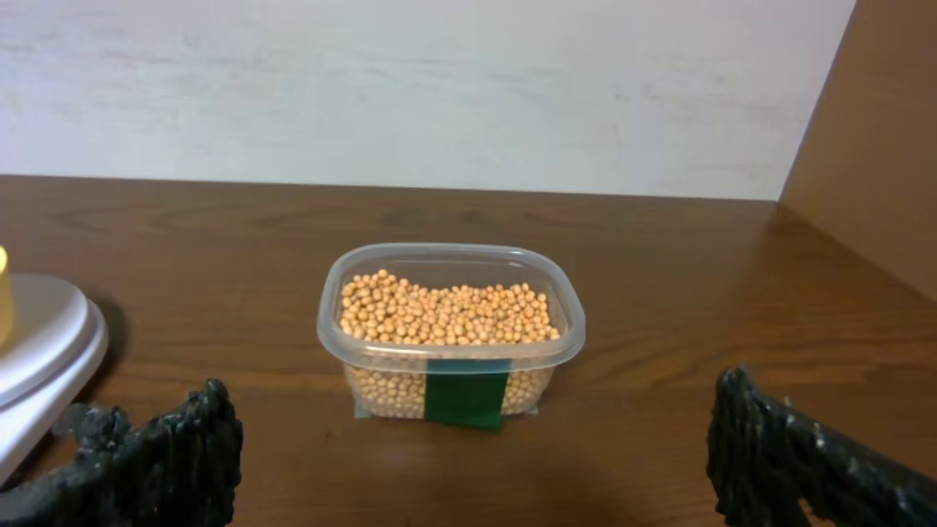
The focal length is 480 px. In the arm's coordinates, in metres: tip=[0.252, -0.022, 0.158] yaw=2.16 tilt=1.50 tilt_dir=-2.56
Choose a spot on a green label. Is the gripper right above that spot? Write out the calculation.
Green label: pixel (463, 395)
Going straight down, the gripper lands: below the image
Error right in the image ≈ 0.007 m
Error up in the image ≈ 0.140 m
Image right, in the arm's axes = (cos(yaw), sin(yaw)) = (cos(2.16), sin(2.16)) = (-0.556, 0.831)
Image up, in the arm's axes = (-sin(yaw), cos(yaw)) = (-0.831, -0.556)
Move = error right * image right + error up * image up = 0.007 * (-0.556, 0.831) + 0.140 * (-0.831, -0.556) = (-0.120, -0.072) m
Target = tip + move = (0.252, -0.022) + (-0.120, -0.072) = (0.132, -0.094) m
Distance to move = sqrt((-0.120)^2 + (-0.072)^2) = 0.140 m
Lined up (within 0.02 m)? 0.140 >= 0.02, so no
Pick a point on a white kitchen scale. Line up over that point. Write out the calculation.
White kitchen scale: pixel (53, 346)
Going straight down, the gripper lands: below the image
Error right in the image ≈ -0.237 m
Error up in the image ≈ 0.153 m
Image right, in the arm's axes = (cos(yaw), sin(yaw)) = (cos(2.16), sin(2.16)) = (-0.556, 0.831)
Image up, in the arm's axes = (-sin(yaw), cos(yaw)) = (-0.831, -0.556)
Move = error right * image right + error up * image up = -0.237 * (-0.556, 0.831) + 0.153 * (-0.831, -0.556) = (0.005, -0.282) m
Target = tip + move = (0.252, -0.022) + (0.005, -0.282) = (0.257, -0.304) m
Distance to move = sqrt(0.005^2 + (-0.282)^2) = 0.282 m
Lined up already (within 0.02 m)? 0.282 >= 0.02, so no
